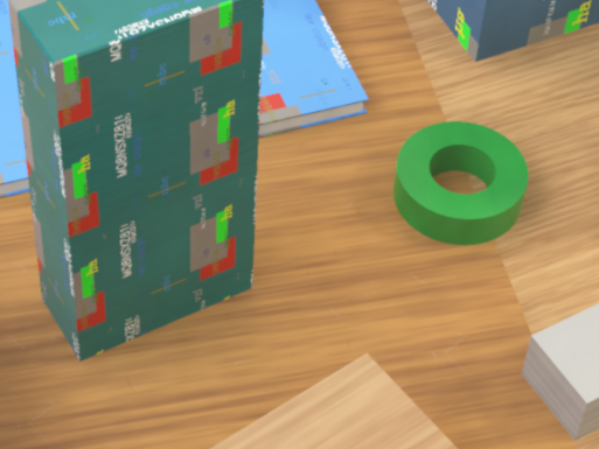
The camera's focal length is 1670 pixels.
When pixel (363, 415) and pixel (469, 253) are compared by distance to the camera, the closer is pixel (363, 415).
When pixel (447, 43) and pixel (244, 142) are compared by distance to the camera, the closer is pixel (244, 142).
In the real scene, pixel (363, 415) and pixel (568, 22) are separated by 311 mm, point to point.
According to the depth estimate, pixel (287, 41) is 859 mm from the camera.
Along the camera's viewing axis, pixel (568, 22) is 881 mm out.
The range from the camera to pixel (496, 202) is 782 mm.
